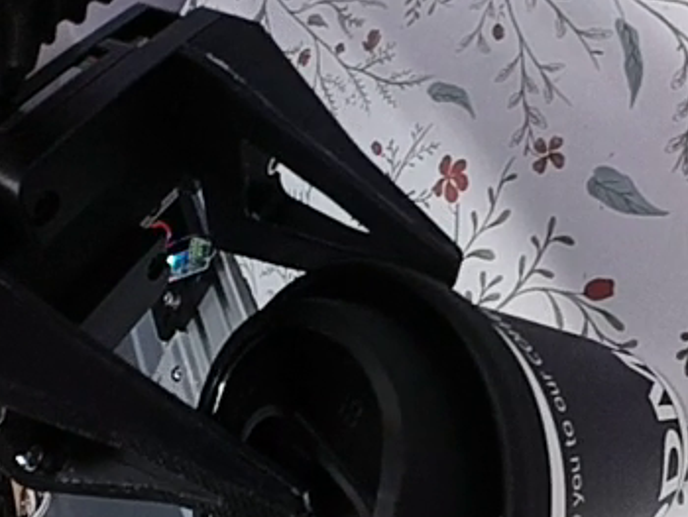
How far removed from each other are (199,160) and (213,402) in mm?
65

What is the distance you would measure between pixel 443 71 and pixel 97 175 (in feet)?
0.59

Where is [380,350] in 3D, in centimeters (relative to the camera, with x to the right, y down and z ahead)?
(0.6, 1.4, 10.3)

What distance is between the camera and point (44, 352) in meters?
0.10

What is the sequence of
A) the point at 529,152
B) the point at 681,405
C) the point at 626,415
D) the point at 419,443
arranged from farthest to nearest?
the point at 529,152, the point at 681,405, the point at 626,415, the point at 419,443

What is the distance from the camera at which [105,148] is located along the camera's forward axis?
0.453 ft

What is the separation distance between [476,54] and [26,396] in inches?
8.86

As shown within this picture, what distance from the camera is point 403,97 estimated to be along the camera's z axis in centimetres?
29.6

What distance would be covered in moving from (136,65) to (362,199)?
0.192 ft

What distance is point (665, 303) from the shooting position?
0.19 meters

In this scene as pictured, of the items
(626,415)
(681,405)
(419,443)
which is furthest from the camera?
(681,405)

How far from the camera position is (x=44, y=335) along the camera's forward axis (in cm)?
10.4

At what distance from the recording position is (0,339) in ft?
0.33

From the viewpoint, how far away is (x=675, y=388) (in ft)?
0.59

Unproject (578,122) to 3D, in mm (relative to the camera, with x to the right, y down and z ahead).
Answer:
(82, -49, 224)

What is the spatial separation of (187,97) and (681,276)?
14.9 cm

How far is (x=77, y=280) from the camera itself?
0.513ft

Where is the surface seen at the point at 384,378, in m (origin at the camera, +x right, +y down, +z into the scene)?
(0.006, 0.018, 0.099)

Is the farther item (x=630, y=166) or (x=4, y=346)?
(x=630, y=166)

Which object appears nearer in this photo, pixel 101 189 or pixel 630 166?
pixel 101 189

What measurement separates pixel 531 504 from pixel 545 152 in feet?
0.55

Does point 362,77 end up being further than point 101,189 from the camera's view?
Yes

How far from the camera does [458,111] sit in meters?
0.27
